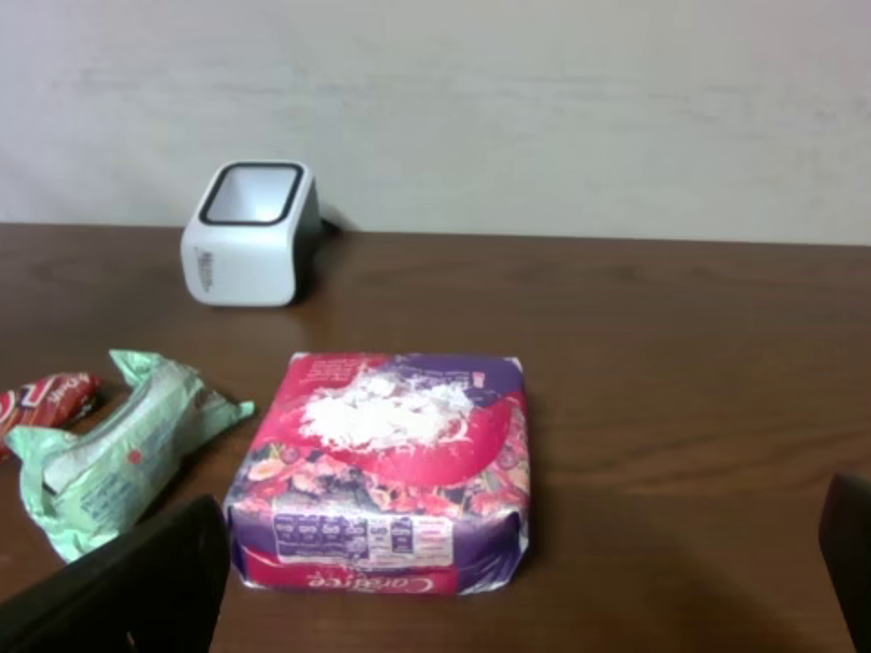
Camera-to-green packet range?
27 centimeters
Left or right of the gripper: the green packet?
Left
